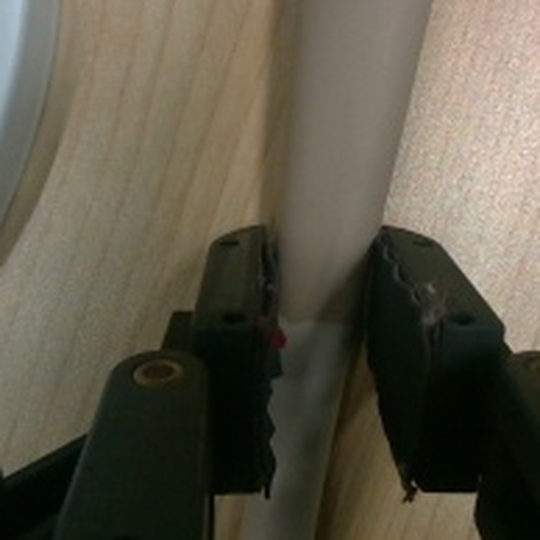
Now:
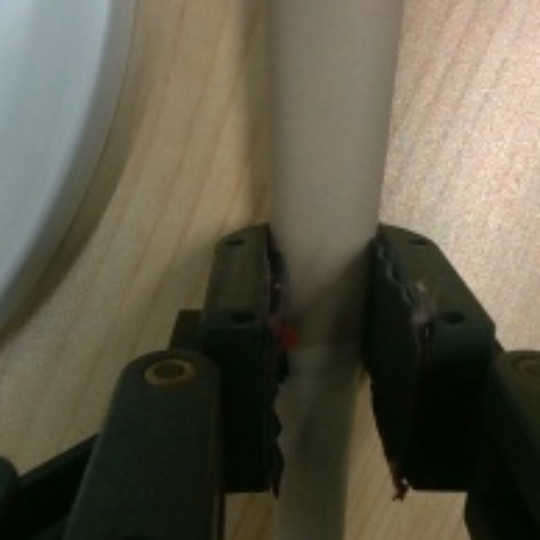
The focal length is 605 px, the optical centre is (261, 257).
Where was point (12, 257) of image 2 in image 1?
out of view
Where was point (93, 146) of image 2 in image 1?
[25, 117]
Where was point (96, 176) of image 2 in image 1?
[34, 150]
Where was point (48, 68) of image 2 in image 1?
out of view
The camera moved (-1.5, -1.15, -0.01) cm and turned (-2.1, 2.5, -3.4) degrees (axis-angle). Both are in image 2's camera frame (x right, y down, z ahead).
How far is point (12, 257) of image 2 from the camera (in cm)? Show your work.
In image 1: out of view, so can't triangulate
Depth ≈ 9.6 cm
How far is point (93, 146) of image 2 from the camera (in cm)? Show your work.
In image 1: (25, 117)
Lens distortion: small
Without the rotation = (25, 117) rotated by (2.1, -2.5, 3.4) degrees = (1, 76)
Parallax in x = 1 − 93 = -92 px
Pixels from centre = 1 − 261 = -260 px
Depth = (focal length × move right − pixels from centre × move ahead) ÷ parallax = (605 × (-1.5) − (-260) × (-0.01)) ÷ (-92) = (-907.5 − 2.6) ÷ (-92) = -910.1 ÷ (-92) = 9.9 cm
